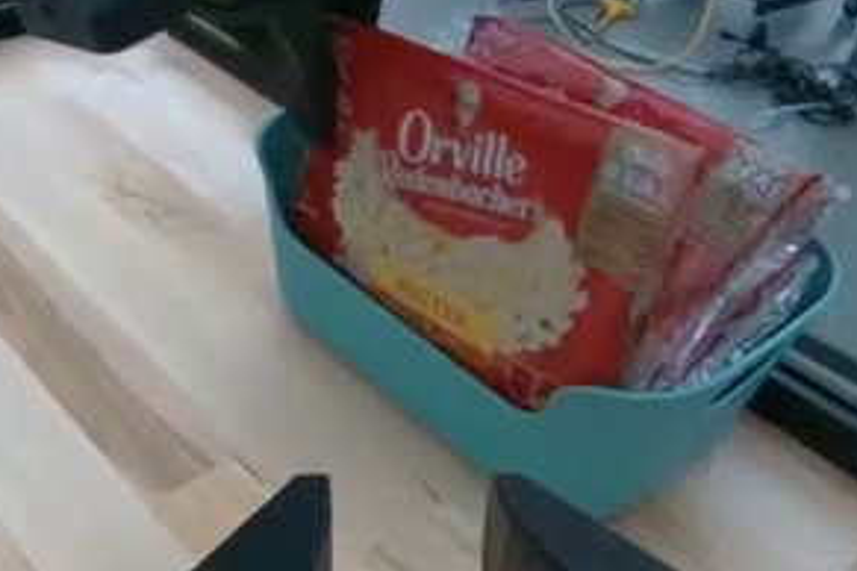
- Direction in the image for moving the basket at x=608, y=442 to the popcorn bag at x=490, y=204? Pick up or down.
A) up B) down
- A
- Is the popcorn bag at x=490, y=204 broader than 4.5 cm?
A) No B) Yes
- B
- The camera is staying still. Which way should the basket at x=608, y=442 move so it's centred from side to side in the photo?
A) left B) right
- A
